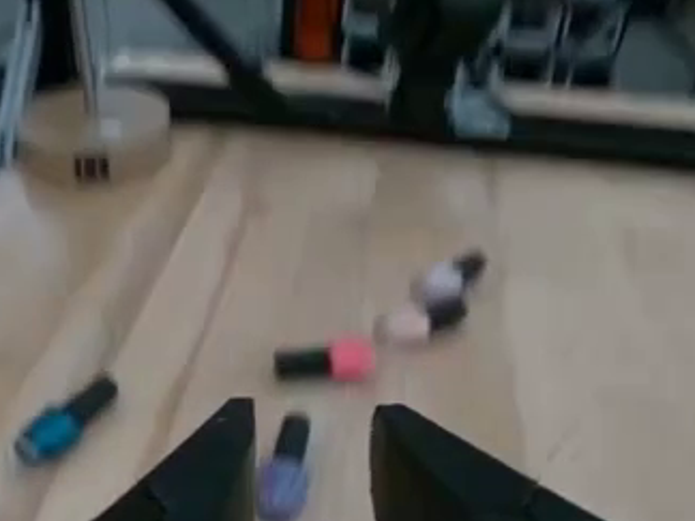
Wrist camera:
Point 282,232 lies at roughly 538 mm from the camera.
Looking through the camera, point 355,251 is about 524 mm away.
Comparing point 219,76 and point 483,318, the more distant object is point 219,76.
